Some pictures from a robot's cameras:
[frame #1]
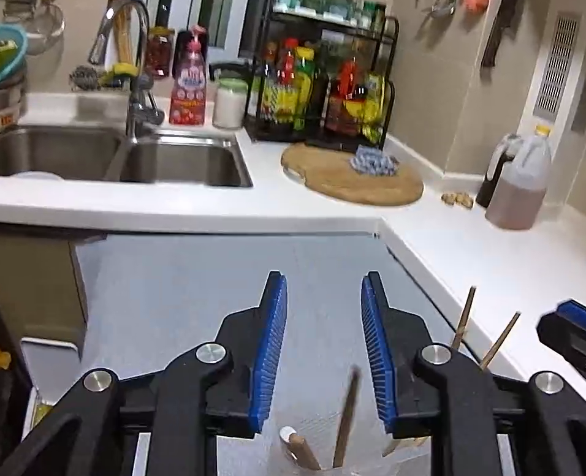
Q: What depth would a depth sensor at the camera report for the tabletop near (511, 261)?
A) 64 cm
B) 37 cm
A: A
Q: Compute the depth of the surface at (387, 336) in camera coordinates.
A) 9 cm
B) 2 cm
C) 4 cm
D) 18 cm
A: A
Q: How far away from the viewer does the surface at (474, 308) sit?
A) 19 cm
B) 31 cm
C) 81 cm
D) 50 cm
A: D
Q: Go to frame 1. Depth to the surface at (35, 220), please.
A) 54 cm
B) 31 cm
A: A
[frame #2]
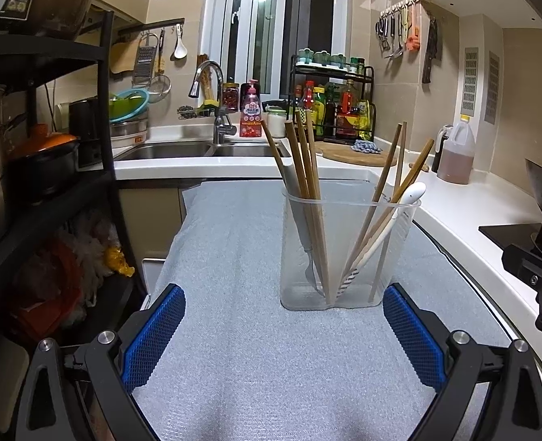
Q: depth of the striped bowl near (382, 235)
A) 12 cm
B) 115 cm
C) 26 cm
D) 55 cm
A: C
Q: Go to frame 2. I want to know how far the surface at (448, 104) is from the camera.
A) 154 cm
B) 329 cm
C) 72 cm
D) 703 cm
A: C
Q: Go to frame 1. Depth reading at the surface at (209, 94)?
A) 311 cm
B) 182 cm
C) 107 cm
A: C
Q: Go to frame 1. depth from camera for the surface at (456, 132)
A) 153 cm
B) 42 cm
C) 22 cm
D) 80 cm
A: D
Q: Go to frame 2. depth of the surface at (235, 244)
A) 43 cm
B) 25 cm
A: A
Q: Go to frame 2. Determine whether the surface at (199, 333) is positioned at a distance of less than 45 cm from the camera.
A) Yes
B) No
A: A
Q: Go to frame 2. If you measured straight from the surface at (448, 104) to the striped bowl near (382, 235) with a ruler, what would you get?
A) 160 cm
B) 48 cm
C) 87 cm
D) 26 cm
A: C
